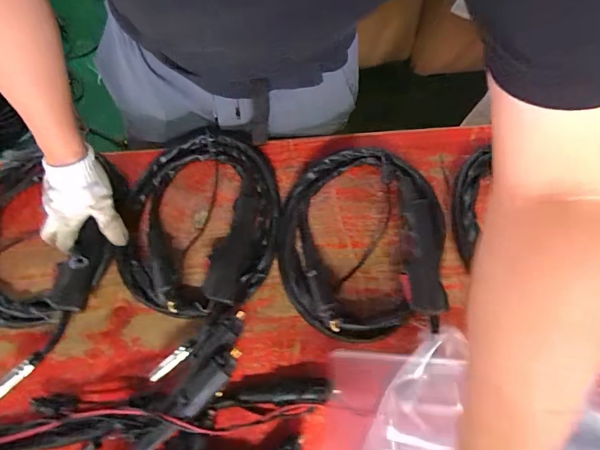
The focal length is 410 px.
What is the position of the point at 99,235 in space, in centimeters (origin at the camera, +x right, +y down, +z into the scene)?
(-28.4, 1.3, 57.9)

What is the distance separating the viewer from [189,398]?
0.50 meters

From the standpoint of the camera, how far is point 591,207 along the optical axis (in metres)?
0.27

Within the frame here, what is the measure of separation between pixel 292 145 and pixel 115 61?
0.31 meters

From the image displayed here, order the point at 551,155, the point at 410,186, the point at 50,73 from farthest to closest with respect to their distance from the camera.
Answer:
the point at 410,186
the point at 50,73
the point at 551,155

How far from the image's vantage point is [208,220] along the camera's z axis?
0.62 meters

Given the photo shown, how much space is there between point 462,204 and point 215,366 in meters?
0.41

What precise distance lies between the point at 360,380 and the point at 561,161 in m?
0.38

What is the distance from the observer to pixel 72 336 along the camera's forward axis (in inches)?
23.02

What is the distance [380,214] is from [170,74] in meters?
0.38

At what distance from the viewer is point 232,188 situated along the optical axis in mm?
636

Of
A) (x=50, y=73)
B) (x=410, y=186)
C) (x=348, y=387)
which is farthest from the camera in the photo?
(x=410, y=186)

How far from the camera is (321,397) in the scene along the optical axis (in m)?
0.55

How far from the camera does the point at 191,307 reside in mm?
562

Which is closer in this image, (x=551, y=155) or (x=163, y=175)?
(x=551, y=155)

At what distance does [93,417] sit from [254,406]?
20.1 cm

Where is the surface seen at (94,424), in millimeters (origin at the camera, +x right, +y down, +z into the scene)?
(-255, 244, 526)

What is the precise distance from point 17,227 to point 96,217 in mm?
166

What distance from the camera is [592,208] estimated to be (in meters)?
0.27

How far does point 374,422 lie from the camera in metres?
0.53

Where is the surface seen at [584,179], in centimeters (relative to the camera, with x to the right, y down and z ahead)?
(17.7, -2.9, 26.2)

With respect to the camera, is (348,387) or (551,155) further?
(348,387)

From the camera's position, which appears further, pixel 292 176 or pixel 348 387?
pixel 292 176
